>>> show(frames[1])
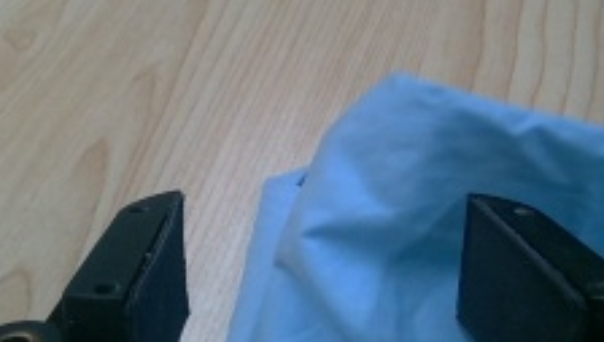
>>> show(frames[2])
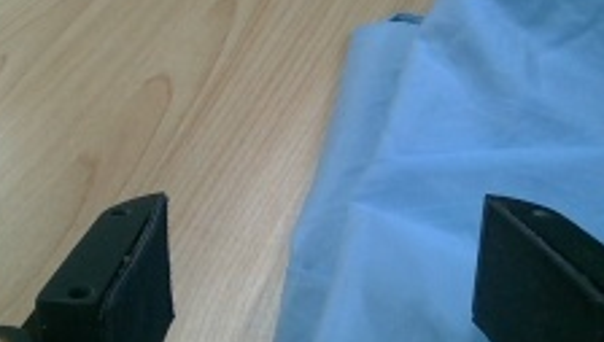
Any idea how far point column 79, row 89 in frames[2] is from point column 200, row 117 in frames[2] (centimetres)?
About 4.9 cm apart.
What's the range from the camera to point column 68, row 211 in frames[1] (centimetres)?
Approximately 17.8 cm.
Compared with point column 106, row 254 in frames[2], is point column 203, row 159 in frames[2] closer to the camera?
nope
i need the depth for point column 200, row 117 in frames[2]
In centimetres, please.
I'd estimate 20.0 cm.
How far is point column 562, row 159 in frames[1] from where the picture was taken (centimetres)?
Roughly 14.5 cm from the viewpoint.
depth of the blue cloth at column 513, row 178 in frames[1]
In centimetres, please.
Looks like 15.0 cm.
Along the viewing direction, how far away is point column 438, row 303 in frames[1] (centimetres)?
Estimated at 13.6 cm.
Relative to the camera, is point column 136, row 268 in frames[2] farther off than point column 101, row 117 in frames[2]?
nope
